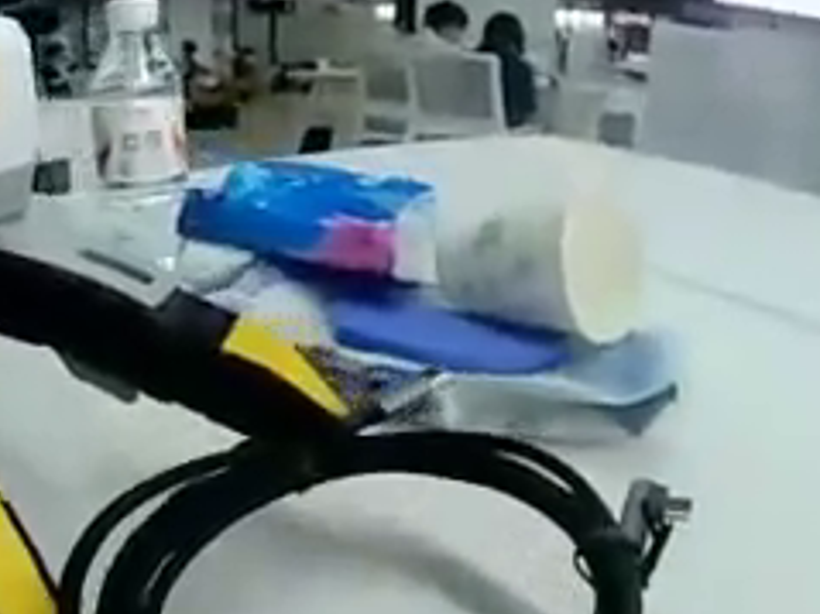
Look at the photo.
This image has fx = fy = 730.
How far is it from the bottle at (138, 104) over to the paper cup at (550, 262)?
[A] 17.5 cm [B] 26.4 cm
B
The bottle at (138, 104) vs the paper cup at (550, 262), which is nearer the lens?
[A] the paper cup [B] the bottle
A
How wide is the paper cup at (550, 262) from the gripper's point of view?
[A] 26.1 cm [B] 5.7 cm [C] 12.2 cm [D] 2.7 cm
B
